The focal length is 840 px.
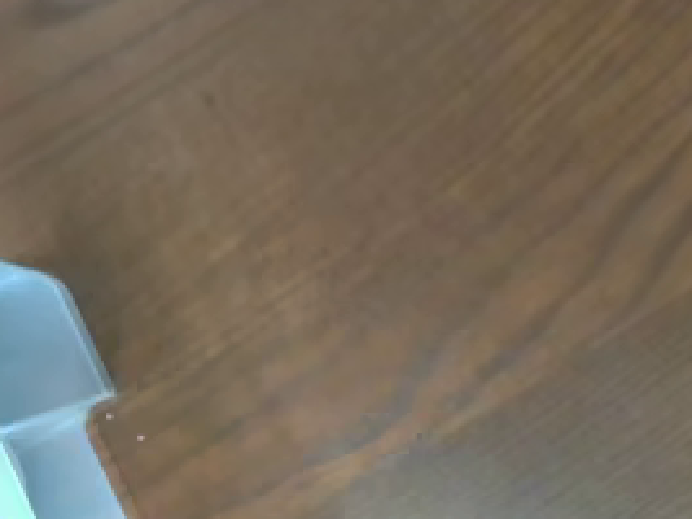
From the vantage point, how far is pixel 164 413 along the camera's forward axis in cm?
37.2

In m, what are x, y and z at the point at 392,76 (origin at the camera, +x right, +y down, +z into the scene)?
(0.021, -0.077, 0.358)

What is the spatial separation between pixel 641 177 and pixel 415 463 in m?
0.148

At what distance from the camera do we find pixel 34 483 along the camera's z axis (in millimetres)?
324

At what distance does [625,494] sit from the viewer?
0.323m

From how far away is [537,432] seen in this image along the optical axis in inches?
13.10

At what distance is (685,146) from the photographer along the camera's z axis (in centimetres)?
32.6

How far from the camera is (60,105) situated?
0.394 metres

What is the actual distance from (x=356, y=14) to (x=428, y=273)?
11.5 cm

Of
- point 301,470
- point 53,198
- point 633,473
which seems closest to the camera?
point 633,473

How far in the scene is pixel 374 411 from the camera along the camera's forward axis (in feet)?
1.148

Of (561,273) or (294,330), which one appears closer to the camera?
(561,273)

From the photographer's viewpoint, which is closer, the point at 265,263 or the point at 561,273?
the point at 561,273

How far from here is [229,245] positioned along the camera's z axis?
14.59 inches

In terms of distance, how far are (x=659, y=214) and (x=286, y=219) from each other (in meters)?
0.155

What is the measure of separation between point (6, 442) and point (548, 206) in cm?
21.8

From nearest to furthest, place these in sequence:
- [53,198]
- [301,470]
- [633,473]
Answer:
[633,473] → [301,470] → [53,198]

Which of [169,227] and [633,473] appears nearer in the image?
[633,473]

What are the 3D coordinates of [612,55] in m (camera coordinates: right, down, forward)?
(0.109, -0.082, 0.336)

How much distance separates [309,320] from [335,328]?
1.2 centimetres

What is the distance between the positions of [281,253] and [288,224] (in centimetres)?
1.3

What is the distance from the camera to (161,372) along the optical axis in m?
0.374

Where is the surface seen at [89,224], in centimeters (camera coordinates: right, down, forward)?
(-11.3, -1.5, 38.7)
